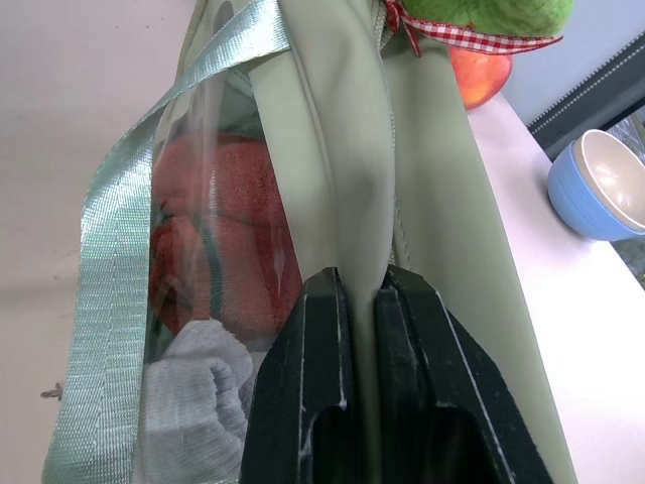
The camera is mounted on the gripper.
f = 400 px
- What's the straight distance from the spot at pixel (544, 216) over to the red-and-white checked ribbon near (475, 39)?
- 0.405 m
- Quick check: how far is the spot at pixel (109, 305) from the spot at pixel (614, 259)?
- 0.566 m
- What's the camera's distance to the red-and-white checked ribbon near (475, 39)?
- 0.130 m
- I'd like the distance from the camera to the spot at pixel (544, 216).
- 0.469 m
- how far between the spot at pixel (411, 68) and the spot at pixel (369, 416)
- 0.107 m
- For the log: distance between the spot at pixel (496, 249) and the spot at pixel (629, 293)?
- 0.478 m
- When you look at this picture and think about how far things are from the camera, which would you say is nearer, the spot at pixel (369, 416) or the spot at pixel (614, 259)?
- The spot at pixel (369, 416)
